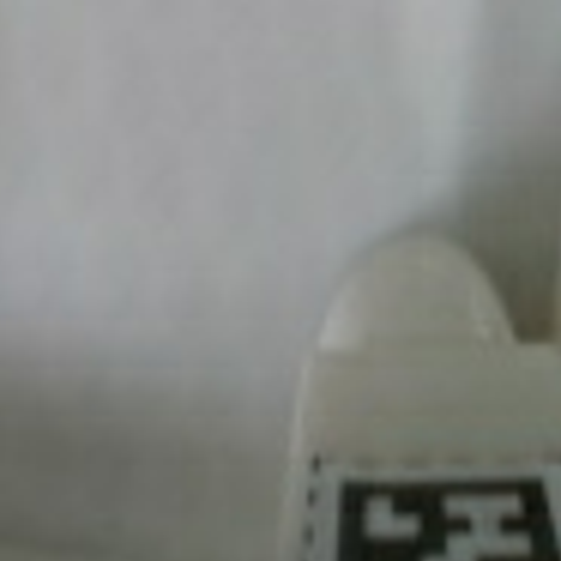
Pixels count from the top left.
> How far away from the viewer does the spot at pixel (545,220) sit?
14.2 centimeters
> How far away from the viewer does the spot at pixel (340,141) sit?
14.2 centimeters
> How far away from the viewer does the spot at pixel (159,334) sit?
14.8 centimeters
